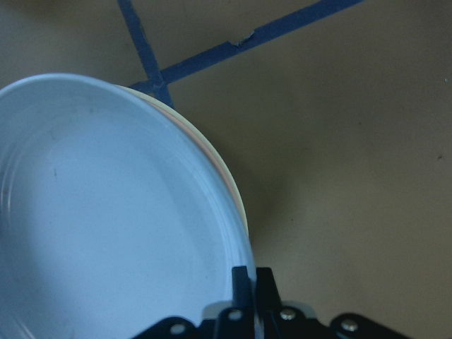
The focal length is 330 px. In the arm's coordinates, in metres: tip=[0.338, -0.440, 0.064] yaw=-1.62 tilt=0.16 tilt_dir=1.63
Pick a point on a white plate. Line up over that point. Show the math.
White plate: pixel (123, 234)
Where the gripper would land: (260, 240)
Offset right in the image ≈ -0.078 m
Offset up in the image ≈ 0.016 m
Image right, in the arm's axes = (cos(yaw), sin(yaw)) = (cos(-1.62), sin(-1.62)) = (-0.049, -0.999)
Image up, in the arm's axes = (-sin(yaw), cos(yaw)) = (0.999, -0.049)
Move = offset right × image right + offset up × image up = -0.078 × (-0.049, -0.999) + 0.016 × (0.999, -0.049) = (0.020, 0.077) m
Target = tip + move = (0.338, -0.440) + (0.020, 0.077) = (0.358, -0.363) m
Length of the move = √(0.020² + 0.077²) = 0.080 m
Lined up before the move (within 0.02 m)? 0.080 ≥ 0.02, so no
